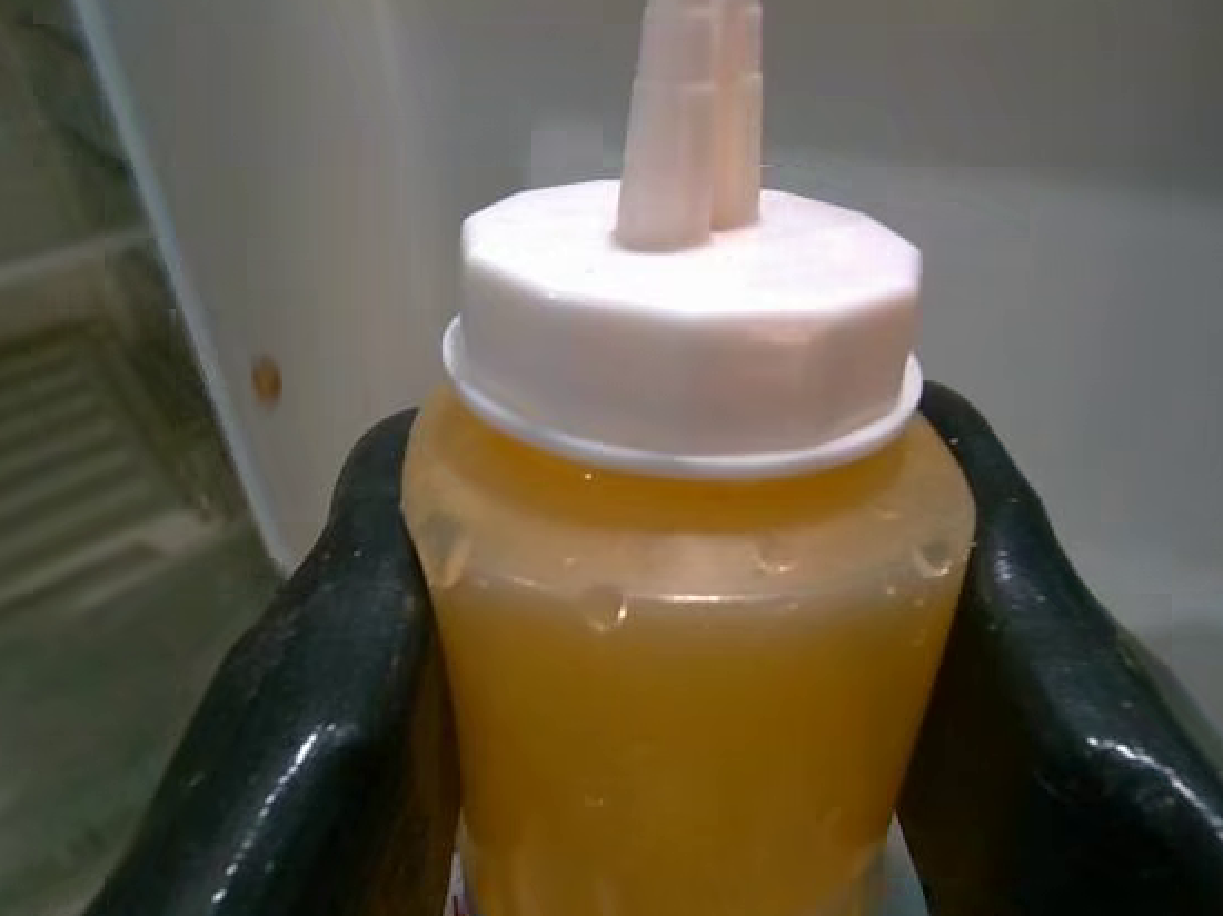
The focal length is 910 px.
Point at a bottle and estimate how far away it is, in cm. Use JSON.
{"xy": [688, 516], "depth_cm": 5.8}
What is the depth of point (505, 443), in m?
0.064
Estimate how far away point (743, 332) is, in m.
0.055
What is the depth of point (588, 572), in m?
0.057
